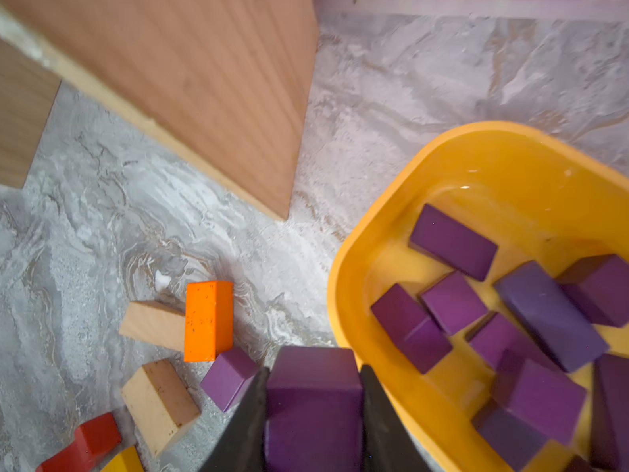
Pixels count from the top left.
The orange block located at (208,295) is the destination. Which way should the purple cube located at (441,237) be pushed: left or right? Left
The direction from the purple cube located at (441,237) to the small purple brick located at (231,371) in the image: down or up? Down
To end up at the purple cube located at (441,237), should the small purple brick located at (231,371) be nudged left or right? Right
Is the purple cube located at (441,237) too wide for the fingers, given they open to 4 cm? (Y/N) N
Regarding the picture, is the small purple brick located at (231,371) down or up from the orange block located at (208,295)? Down
